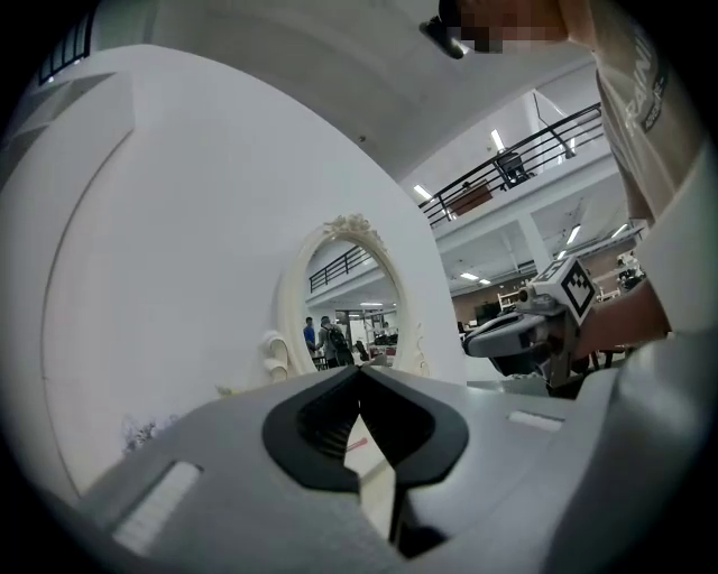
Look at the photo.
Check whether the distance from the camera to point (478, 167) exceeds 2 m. yep
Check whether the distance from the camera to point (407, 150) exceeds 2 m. yep
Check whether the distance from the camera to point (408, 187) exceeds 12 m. nope
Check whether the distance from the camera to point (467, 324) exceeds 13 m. nope
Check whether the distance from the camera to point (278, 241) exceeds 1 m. nope
